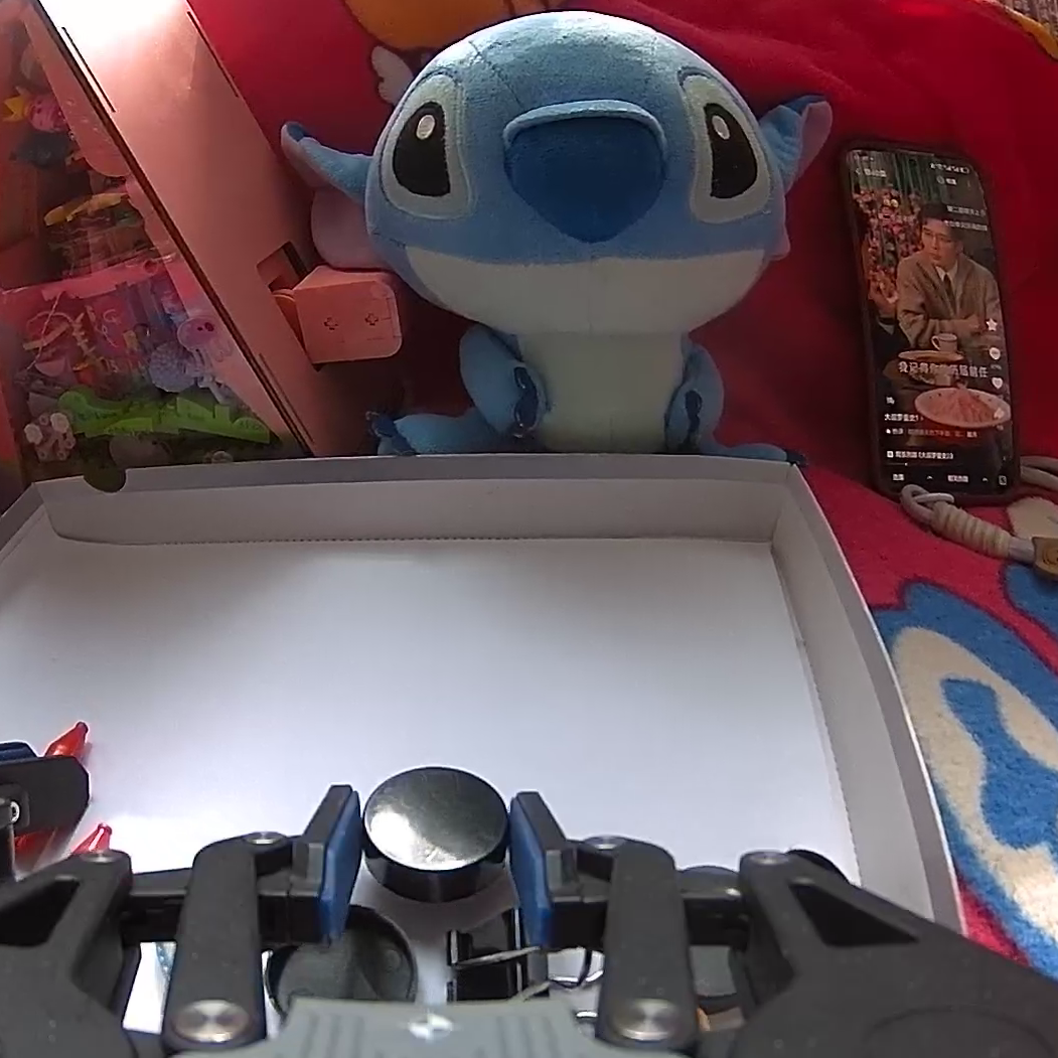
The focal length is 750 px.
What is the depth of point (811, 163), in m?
0.25
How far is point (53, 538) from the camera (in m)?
0.29
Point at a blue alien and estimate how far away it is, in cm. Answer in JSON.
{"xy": [568, 181], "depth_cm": 18.8}
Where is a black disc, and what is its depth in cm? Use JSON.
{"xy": [433, 826], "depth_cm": 14.2}
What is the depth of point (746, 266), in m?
0.21
